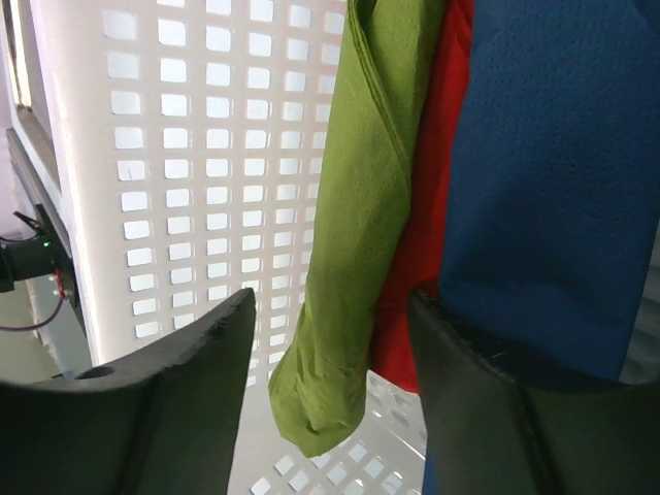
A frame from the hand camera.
Could you tell me how far apart pixel x=19, y=154 and pixel x=462, y=175 really are? [cm] Tell me briefly.
Answer:
I get 91.7 centimeters.
camera to pixel x=462, y=175 distance pls
[cm] Tell me briefly.
Answer:
The depth is 11.3 centimeters.
how far is it pixel x=126, y=235 to pixel x=508, y=252
[cm] Tell me briefly.
Answer:
About 12.3 centimeters, straight-line.
I want to know how far pixel x=429, y=58 is from pixel x=28, y=318. [cm] Tell me briefly.
Answer:
146.0 centimeters or so.
Less than 7.5 centimeters between the lens and pixel x=508, y=252?
Answer:
No
Compare pixel x=19, y=154 with pixel x=126, y=235: which one is closer to the camera? Tell me briefly.
Answer:
It's pixel x=126, y=235.
Need depth of pixel x=142, y=254 from the camera. [cm] Tell me briefly.
Answer:
14.4 centimeters.
Find which of pixel x=28, y=318 and pixel x=429, y=58 lies farther from the camera. Tell me briefly.
Answer:
Pixel x=28, y=318, by depth.
